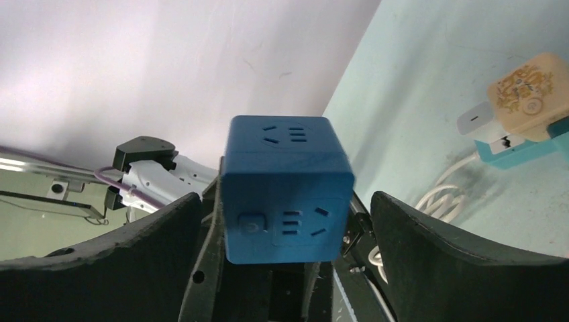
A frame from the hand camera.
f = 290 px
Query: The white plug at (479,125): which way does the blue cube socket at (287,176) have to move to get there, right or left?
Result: right
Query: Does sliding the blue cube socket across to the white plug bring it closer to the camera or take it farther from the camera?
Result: farther
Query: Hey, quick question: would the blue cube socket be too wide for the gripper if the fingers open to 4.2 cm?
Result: yes
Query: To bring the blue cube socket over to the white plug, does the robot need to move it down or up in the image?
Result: up
